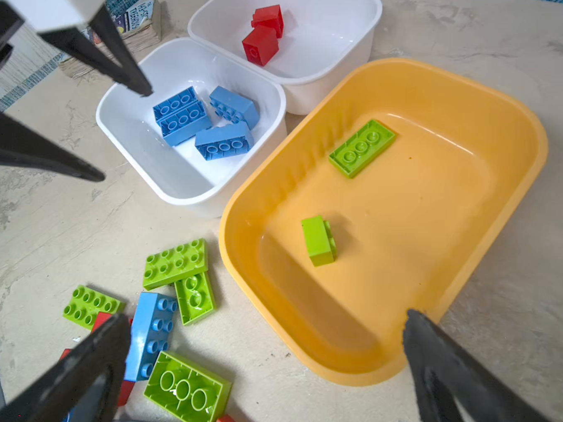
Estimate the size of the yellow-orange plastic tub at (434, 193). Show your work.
Actual size ≈ 24.4 cm
Edges: (278, 335), (469, 79)
Size in the image = √((469 - 278)² + (335 - 79)²) = 319 px
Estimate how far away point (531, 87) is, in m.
0.291
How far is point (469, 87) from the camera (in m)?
0.236
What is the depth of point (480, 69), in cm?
31.7
